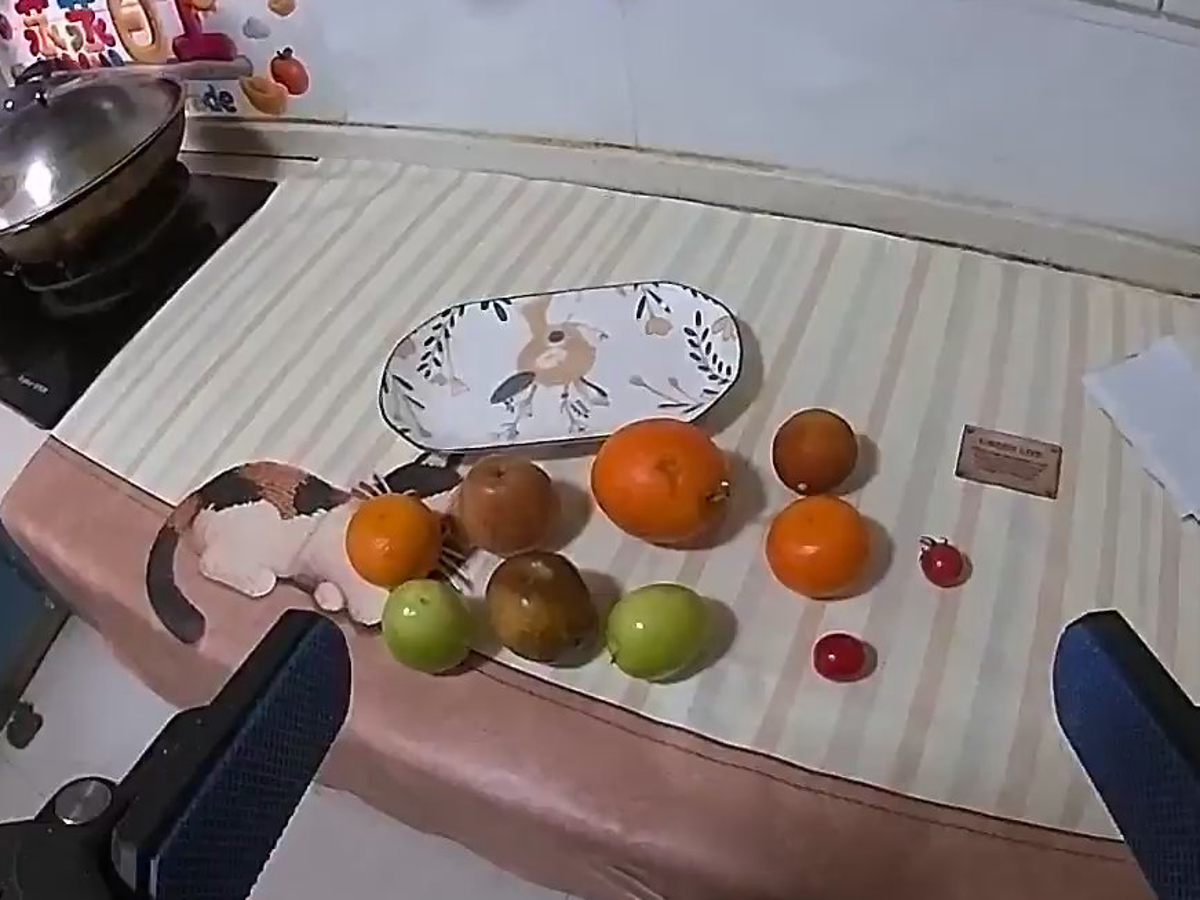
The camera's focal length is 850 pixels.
Q: To crop this photo so the smaller orange at (x=397, y=535) stays in but the small red fruit at (x=940, y=560) is cut off, which side should I trim from, right or left?
A: Right.
Q: Suppose something hits the bigger orange at (x=656, y=473) on the side next to the brown tag at (x=1009, y=461). Does the bigger orange at (x=656, y=473) move left or right in the image?
A: Left.
Q: With the origin at the bigger orange at (x=656, y=473) and x increasing to the right in the image, is the smaller orange at (x=397, y=535)'s x coordinate positive or negative?
A: Negative.
Q: Poking the brown tag at (x=1009, y=461) so it moves toward the image's vertical centre line: left or right side?
A: Right.
Q: Is the horizontal gap from the small red fruit at (x=940, y=560) to the right edge bigger than half the image width?
A: No.
